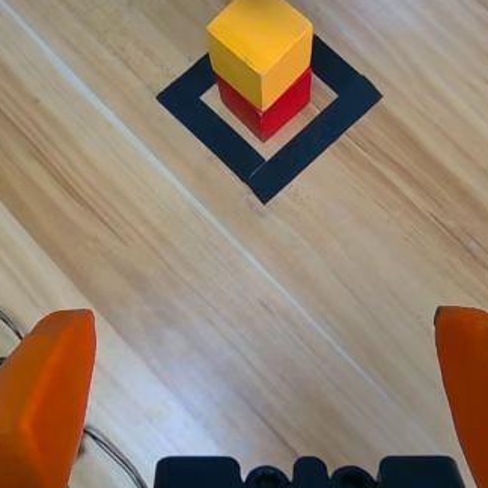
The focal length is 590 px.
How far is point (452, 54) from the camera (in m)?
0.37
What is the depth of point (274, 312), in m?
0.35
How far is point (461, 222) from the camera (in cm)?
35.5
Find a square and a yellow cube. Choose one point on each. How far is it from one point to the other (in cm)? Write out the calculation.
Square: pixel (267, 176), depth ≈ 36.8 cm
Yellow cube: pixel (261, 38), depth ≈ 29.7 cm
Difference in the image plane ≈ 5.6 cm
Depth difference = 36.8 - 29.7 = 7.1 cm
Distance = sqrt(difference in the image plane^2 + depth difference^2) = sqrt(5.6^2 + 7.1^2) = 9.0 cm
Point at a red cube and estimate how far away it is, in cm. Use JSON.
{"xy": [264, 124], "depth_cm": 34.9}
